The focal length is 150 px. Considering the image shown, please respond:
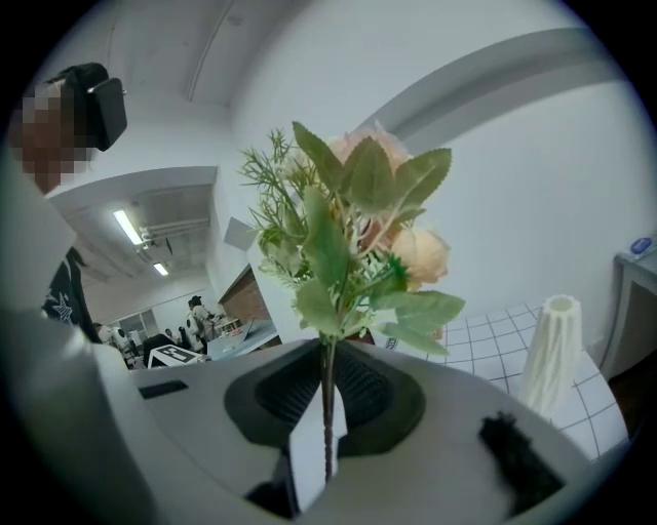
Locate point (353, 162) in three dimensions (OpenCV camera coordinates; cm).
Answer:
(1.4, -6.1, 8.6)

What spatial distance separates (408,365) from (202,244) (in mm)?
4507

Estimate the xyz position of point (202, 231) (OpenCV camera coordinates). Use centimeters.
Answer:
(-268.8, -62.4, 269.3)

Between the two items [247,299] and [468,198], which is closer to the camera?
[468,198]

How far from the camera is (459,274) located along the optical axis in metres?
0.456

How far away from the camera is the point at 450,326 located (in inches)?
16.19

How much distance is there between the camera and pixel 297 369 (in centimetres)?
7.1

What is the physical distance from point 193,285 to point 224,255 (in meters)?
3.198

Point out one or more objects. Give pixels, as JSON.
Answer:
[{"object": "flowers", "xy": [354, 236]}]

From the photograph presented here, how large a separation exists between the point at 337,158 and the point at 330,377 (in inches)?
5.79

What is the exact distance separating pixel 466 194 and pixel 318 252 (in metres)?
0.573

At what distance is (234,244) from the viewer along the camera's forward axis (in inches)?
44.69

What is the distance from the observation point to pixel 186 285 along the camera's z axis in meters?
3.622

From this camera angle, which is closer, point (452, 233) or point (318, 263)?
point (318, 263)

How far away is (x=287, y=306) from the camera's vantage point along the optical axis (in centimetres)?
93.9

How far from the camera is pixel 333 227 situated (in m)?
0.092

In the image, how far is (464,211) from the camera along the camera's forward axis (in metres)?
0.402
